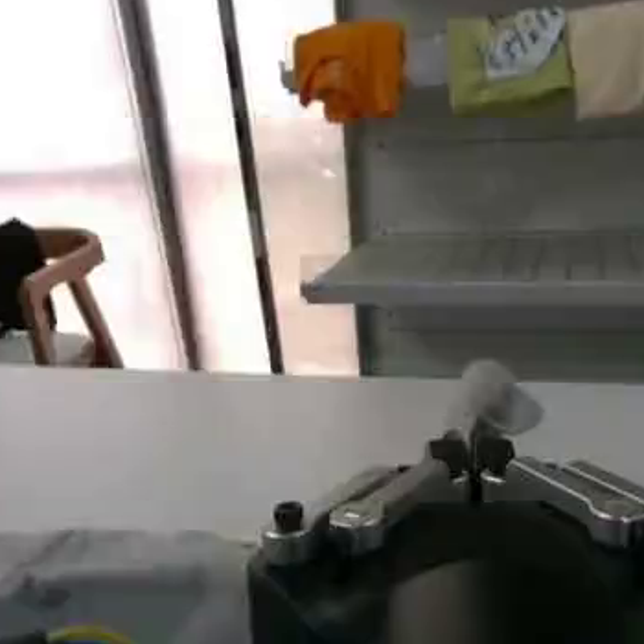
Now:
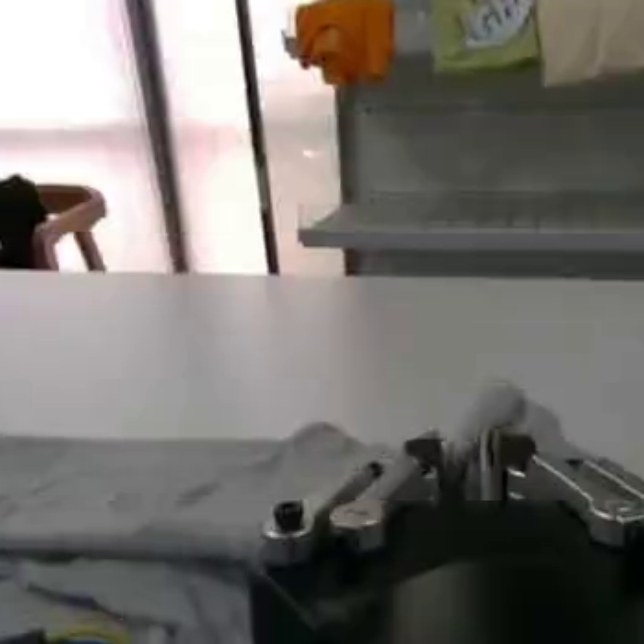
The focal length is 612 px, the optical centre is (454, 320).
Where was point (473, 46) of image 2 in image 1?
[495, 77]
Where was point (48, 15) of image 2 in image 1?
[46, 52]
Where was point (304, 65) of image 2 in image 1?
[305, 101]
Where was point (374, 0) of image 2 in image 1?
[381, 28]
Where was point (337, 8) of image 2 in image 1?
[340, 37]
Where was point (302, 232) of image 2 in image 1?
[306, 287]
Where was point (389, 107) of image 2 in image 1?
[402, 142]
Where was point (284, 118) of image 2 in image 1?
[290, 154]
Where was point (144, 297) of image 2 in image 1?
[86, 412]
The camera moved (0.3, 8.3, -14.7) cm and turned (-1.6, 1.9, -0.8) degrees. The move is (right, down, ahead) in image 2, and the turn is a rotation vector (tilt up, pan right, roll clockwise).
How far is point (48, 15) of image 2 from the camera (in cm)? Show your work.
Same point in image 1: (46, 52)
Lens distortion: small
With the camera's turn undone = (46, 52) rotated by (1.6, -1.9, 0.8) degrees = (14, 19)
Parallax in x = 14 − 48 = -34 px
Pixels from centre = 14 − 454 = -440 px
Depth = (focal length × move right − pixels from centre × move ahead) / parallax = (612 × 0.3 − (-440) × (-14.7)) / (-34) = (183.6 − 6468) / (-34) = -6284.4 / (-34) = 184.8 cm
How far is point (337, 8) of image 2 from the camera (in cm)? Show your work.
Same point in image 1: (340, 37)
Lens distortion: small
With the camera's turn undone = (340, 37) rotated by (1.6, -1.9, 0.8) degrees = (321, 12)
Parallax in x = 321 − 337 = -16 px
Pixels from centre = 321 − 454 = -133 px
Depth = (focal length × move right − pixels from centre × move ahead) / parallax = (612 × 0.3 − (-133) × (-14.7)) / (-16) = (183.6 − 1955.1) / (-16) = -1771.5 / (-16) = 110.7 cm
